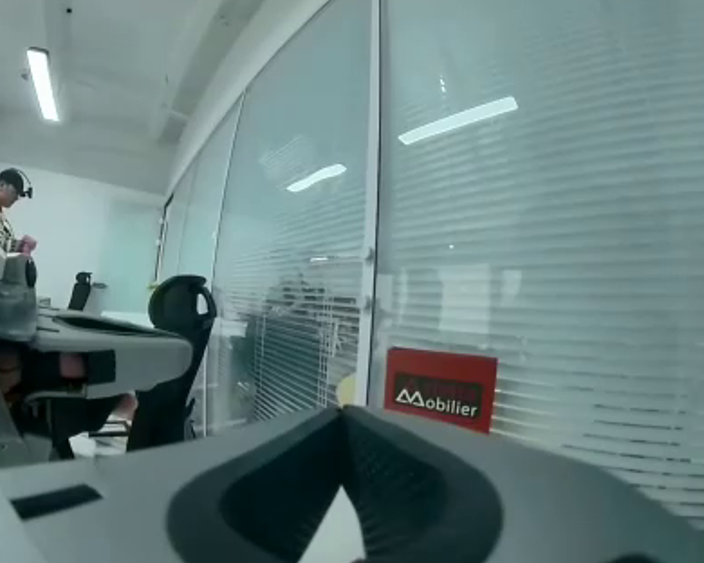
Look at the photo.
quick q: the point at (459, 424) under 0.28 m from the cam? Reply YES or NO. NO
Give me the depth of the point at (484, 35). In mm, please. 424 mm
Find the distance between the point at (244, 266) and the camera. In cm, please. 108.4 cm
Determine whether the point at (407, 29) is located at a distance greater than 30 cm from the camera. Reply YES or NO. YES
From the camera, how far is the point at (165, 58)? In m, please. 2.031 m
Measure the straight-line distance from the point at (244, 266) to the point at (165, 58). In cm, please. 295.0 cm
